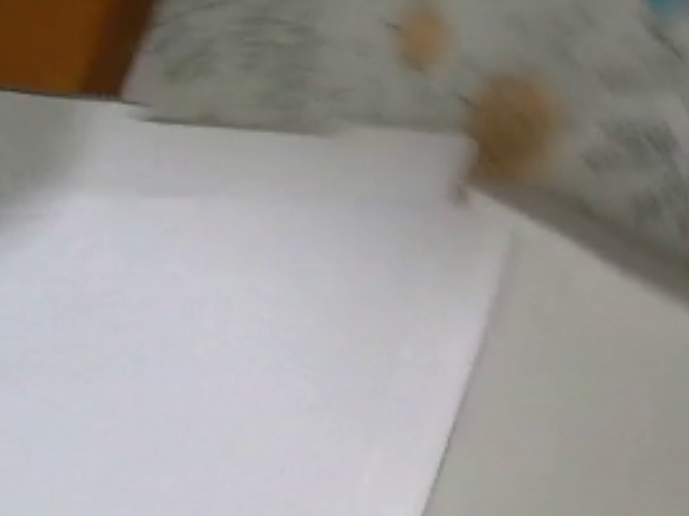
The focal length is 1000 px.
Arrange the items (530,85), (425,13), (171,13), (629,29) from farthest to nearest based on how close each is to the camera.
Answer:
(171,13), (425,13), (530,85), (629,29)

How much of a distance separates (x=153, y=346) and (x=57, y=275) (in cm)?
2.9

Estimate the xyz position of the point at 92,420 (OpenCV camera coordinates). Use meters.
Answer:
(-0.050, 0.033, 0.213)

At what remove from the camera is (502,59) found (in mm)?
253

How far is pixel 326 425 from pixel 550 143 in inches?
3.61

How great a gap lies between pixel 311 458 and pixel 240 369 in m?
0.044

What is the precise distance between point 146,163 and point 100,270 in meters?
0.024

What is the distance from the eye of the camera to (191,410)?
8.97 inches

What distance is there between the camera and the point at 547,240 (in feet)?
0.806

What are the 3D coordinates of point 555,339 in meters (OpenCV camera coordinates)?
(0.054, 0.021, 0.251)

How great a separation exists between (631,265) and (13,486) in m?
0.142

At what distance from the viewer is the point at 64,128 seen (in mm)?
171

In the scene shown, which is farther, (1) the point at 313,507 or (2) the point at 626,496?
(1) the point at 313,507

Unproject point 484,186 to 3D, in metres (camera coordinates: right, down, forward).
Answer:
(0.037, -0.018, 0.257)

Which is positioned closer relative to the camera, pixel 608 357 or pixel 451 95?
pixel 608 357

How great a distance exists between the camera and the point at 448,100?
0.266 meters

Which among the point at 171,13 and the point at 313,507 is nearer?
the point at 313,507

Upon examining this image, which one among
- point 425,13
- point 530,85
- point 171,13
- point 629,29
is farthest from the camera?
point 171,13

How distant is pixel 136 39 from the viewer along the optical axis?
1.138 ft

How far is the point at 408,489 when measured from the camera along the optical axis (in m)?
0.288

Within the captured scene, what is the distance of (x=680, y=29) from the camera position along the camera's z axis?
0.219 m

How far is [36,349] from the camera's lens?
0.197 m

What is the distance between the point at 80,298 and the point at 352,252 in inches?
2.46
